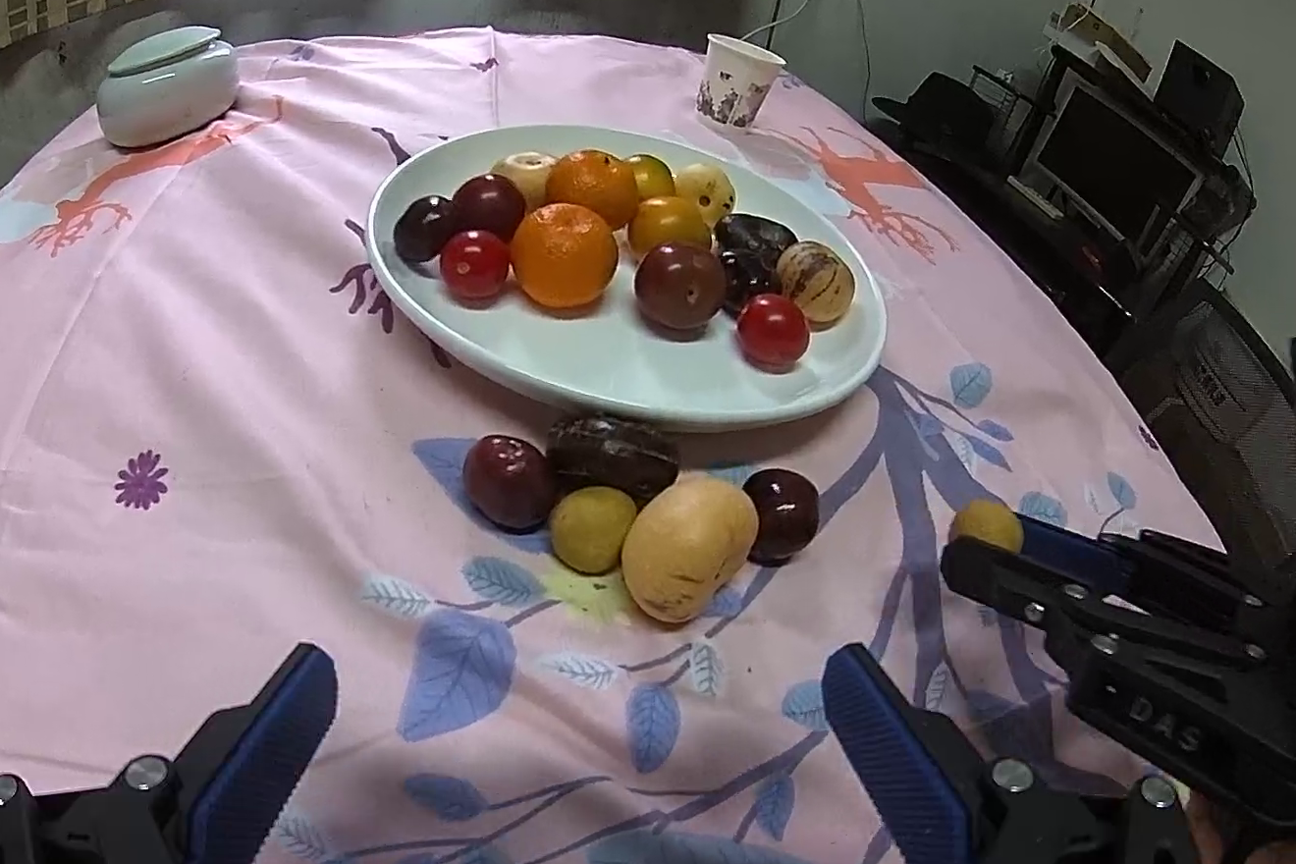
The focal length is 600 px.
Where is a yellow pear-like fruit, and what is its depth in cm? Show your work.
Position in the image: (685, 547)
Edges: (633, 601), (740, 488)
Size in pixels = sqrt((740 - 633)^2 + (601 - 488)^2) = 156 px
Actual size: about 4.6 cm
Depth = focal length * actual size / size in pixels = 600 * 4.6 / 156 = 17.7 cm
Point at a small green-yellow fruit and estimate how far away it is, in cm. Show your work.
Position in the image: (593, 528)
Edges: (572, 570), (604, 487)
Size in pixels = sqrt((604 - 572)^2 + (570 - 487)^2) = 89 px
Actual size: about 2.8 cm
Depth = focal length * actual size / size in pixels = 600 * 2.8 / 89 = 18.9 cm
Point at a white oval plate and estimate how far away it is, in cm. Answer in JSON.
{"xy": [646, 382], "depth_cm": 24.5}
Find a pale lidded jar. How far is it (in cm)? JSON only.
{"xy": [168, 86], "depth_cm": 33.2}
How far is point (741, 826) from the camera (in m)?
0.147
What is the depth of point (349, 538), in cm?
18.5
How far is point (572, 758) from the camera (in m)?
0.154
